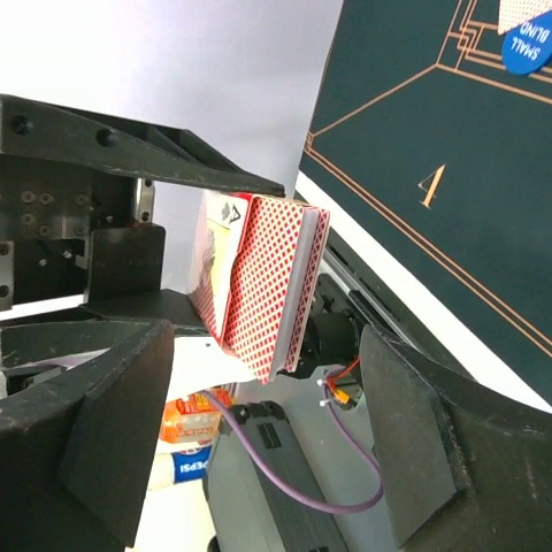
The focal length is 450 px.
How far does the camera sit from the blue small-blind disc at column 533, row 43? Round it. Tell me briefly. -> Roughly 34 cm.
Exercise: find the lateral displacement from the fingertips to the blue small-blind disc at column 533, row 43. Round it. Tell me briefly. -> About 20 cm to the right.
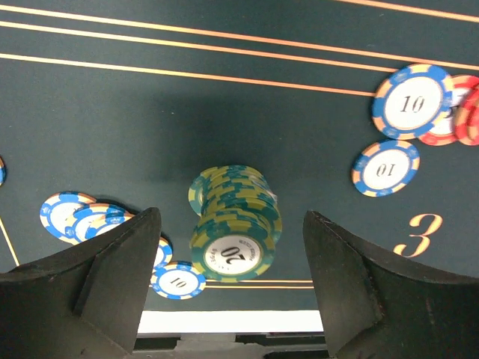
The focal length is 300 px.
How far does the camera sit from the red-edged chip at column 441, row 134? Round it. Tell me briefly. -> Roughly 17 cm.
Exercise: find the lateral displacement from the fingertips to the red-edged chip at column 441, row 134. Round it. Tell me briefly. -> About 12 cm to the right.
